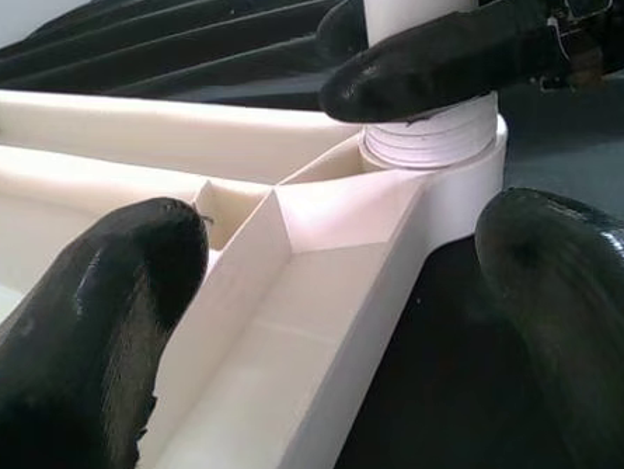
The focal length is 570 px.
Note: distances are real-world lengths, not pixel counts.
Q: Distance from pixel (167, 309) to pixel (439, 444)?
A: roughly 120 millimetres
Q: Distance from pixel (286, 131) to pixel (470, 56)?
A: roughly 108 millimetres
Q: Distance from pixel (75, 378) to pixel (541, 294)?
A: roughly 62 millimetres
Q: how far away is pixel (439, 444) from the camera in this shot
A: The camera is 176 millimetres from pixel (439, 444).
Q: what depth is pixel (286, 131) at
A: Roughly 253 millimetres.
Q: If I'm looking through this camera, how far away is pixel (541, 294)?
A: Pixel (541, 294) sits about 83 millimetres away.
Q: Depth to pixel (75, 378), please.
A: Its depth is about 59 millimetres.
Q: Depth reading at pixel (490, 271)?
A: Roughly 101 millimetres from the viewpoint.
